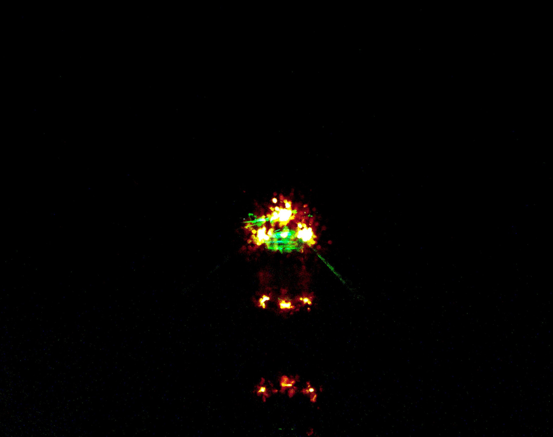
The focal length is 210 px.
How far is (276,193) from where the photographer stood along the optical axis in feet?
24.0

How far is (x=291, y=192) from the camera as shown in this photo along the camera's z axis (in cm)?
739

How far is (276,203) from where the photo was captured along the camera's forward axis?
7.37 m

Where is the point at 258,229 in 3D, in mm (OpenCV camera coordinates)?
(-767, 441, 7415)

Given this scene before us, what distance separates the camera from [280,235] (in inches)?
289

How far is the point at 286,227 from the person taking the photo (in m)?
7.35

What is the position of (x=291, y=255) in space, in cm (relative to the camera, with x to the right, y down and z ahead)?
(41, 133, 737)

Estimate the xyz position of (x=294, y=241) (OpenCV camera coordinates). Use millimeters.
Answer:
(487, 855, 7294)

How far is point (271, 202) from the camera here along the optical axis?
741cm

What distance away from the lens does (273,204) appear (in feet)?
24.2

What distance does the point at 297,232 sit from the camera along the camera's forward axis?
735 cm

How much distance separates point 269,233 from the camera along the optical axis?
289 inches

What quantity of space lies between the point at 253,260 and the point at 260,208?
6.12ft

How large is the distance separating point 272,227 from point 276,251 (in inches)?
34.5
